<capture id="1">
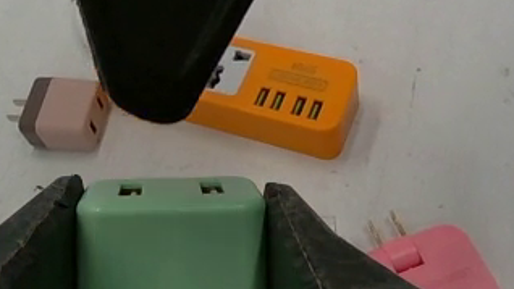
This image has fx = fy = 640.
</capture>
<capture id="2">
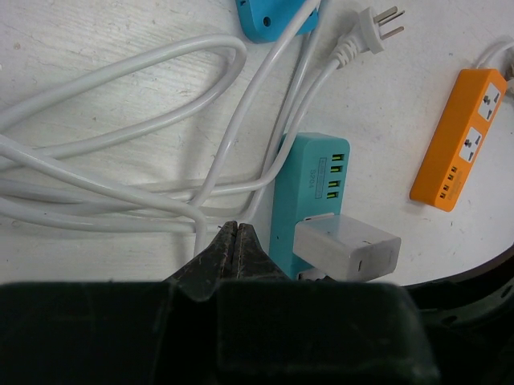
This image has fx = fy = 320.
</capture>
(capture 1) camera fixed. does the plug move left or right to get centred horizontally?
right
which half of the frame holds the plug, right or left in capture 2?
right
